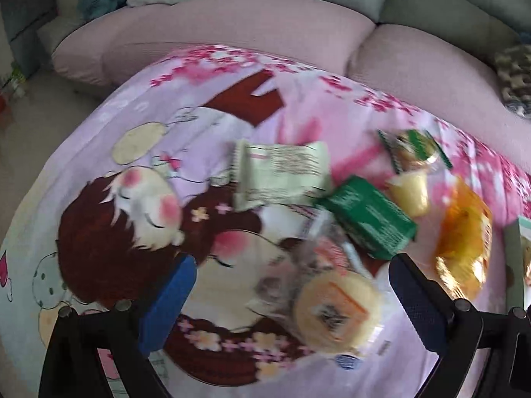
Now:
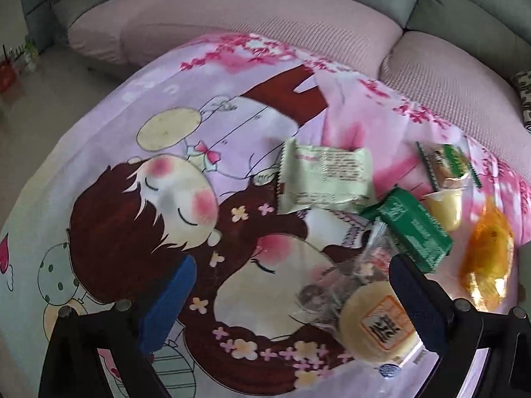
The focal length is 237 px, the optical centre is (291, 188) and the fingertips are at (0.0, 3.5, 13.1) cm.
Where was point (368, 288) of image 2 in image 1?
[319, 278]
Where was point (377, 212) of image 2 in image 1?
[328, 201]
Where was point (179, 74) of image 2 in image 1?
[149, 90]
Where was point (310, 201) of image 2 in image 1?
[260, 197]
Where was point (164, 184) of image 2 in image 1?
[134, 193]
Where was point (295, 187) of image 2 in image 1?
[248, 185]
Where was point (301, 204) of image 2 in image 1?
[253, 200]
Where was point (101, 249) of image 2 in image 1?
[83, 255]
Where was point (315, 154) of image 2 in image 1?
[266, 152]
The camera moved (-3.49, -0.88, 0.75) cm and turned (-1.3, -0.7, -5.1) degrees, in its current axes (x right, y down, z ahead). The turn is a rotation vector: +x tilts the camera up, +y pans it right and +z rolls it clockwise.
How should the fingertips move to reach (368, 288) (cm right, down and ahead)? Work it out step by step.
In image 1: (319, 278)
Lens distortion: too large to triangulate
Depth ≈ 12.3 cm
Right of the camera ≈ 4.5 cm
Down from the camera ≈ 5.8 cm
Offset = (right, down, depth) − fingertips = (4.5, 5.8, 12.3) − (0.0, 3.5, 13.1) = (4.5, 2.3, -0.8) cm
Would the fingertips close on that exact spot? no
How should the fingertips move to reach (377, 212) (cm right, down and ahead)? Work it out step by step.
In image 1: (328, 201)
Lens distortion: too large to triangulate
Depth ≈ 17.1 cm
Right of the camera ≈ 6.6 cm
Down from the camera ≈ 1.8 cm
Offset = (right, down, depth) − fingertips = (6.6, 1.8, 17.1) − (0.0, 3.5, 13.1) = (6.6, -1.7, 4.0) cm
Would the fingertips close on that exact spot? no
